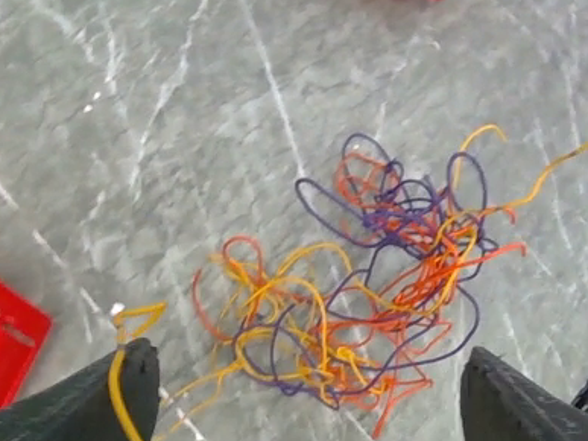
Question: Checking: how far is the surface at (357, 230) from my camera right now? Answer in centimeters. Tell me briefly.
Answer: Depth: 44.8 cm.

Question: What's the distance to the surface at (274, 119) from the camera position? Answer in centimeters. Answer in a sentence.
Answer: The surface at (274, 119) sits about 45.2 cm away.

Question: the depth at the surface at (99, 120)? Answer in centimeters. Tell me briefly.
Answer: Around 40.3 cm.

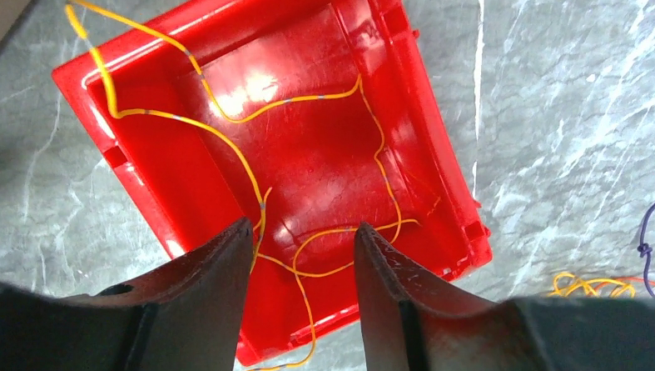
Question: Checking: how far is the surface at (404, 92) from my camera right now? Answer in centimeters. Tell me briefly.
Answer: Depth: 13.8 cm.

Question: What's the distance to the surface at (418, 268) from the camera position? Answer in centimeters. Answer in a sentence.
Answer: The surface at (418, 268) sits about 9.5 cm away.

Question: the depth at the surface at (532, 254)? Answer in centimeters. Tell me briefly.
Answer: Around 24.8 cm.

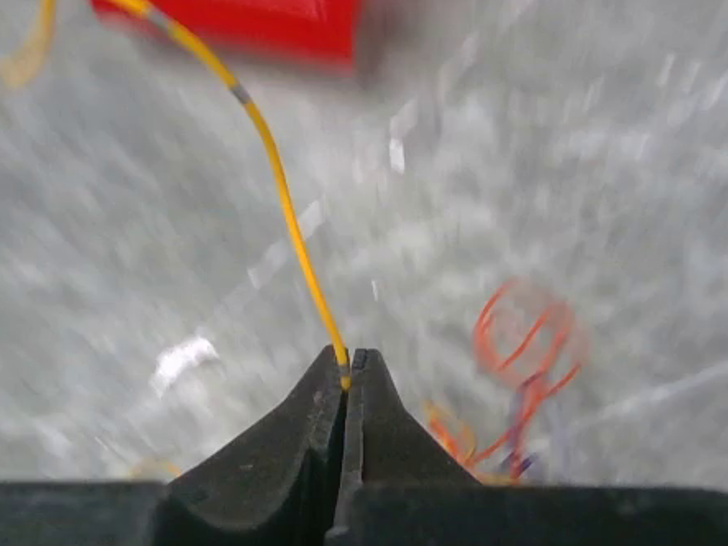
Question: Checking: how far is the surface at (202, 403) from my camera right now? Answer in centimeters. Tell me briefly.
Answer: Depth: 32.7 cm.

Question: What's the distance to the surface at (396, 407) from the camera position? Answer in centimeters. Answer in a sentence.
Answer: The surface at (396, 407) sits about 10.7 cm away.

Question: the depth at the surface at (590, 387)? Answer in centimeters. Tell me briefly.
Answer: Around 30.1 cm.

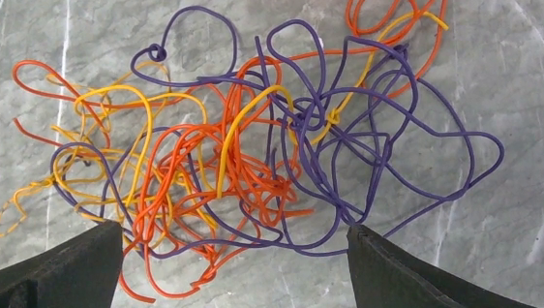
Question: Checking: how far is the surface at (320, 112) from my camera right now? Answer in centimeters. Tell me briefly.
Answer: Depth: 22.0 cm.

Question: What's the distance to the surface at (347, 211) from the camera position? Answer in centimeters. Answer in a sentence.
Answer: The surface at (347, 211) sits about 22.1 cm away.

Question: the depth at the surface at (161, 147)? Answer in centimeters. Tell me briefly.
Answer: Around 24.4 cm.

